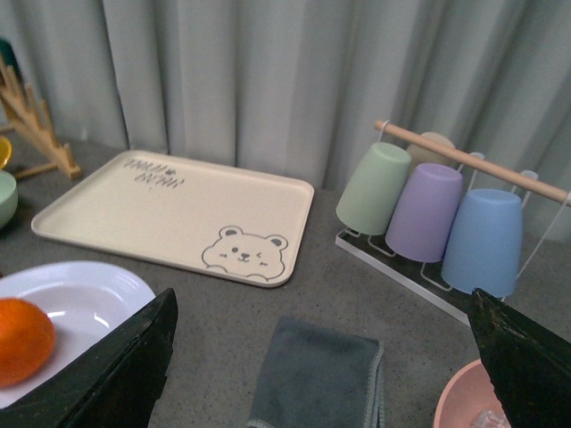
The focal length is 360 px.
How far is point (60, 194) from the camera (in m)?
0.589
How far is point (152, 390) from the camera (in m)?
0.085
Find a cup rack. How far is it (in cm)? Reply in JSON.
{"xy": [369, 249], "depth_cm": 52.2}
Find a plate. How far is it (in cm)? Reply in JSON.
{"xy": [86, 298], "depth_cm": 40.7}
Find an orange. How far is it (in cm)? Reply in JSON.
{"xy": [27, 329], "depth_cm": 31.8}
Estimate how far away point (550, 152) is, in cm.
59.8
